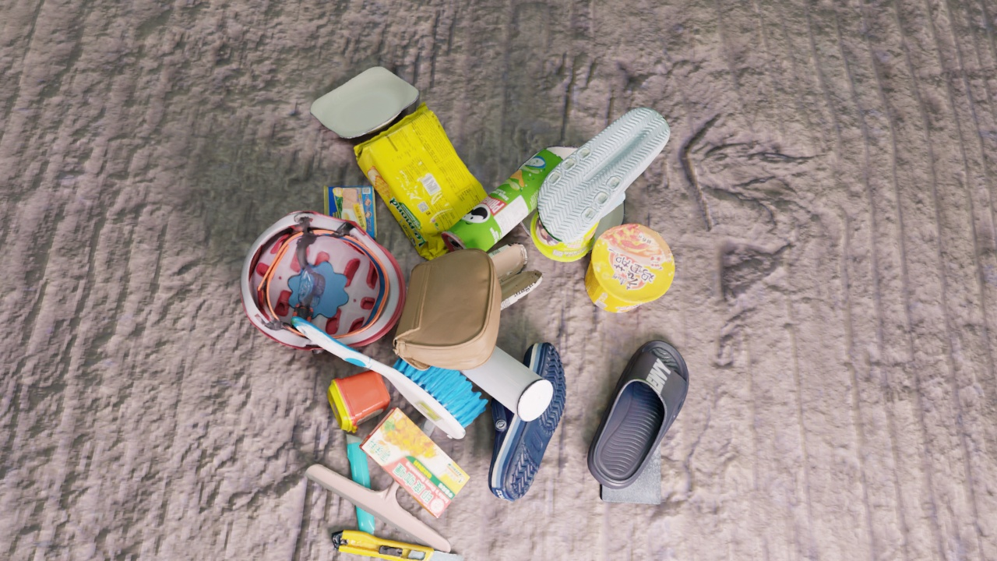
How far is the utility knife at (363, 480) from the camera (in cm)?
107.9
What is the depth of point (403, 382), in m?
1.028
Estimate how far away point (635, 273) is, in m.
1.142
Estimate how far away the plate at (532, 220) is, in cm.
126.2
